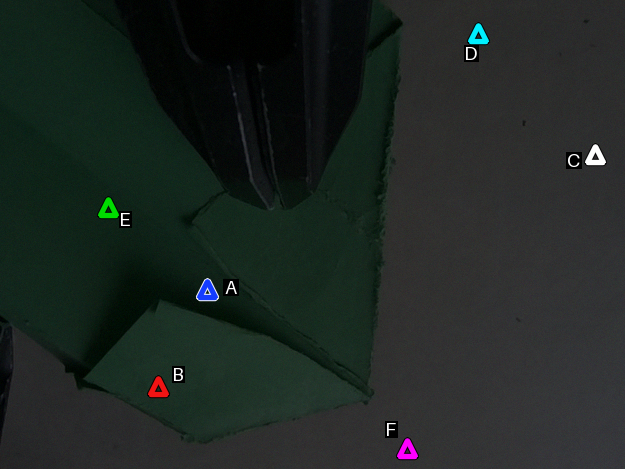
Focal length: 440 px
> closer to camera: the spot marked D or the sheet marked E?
the spot marked D
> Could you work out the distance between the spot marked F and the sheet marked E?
120 mm
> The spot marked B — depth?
124 mm
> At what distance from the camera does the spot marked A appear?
115 mm
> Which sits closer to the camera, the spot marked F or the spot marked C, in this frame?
the spot marked C
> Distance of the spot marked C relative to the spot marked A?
98 mm
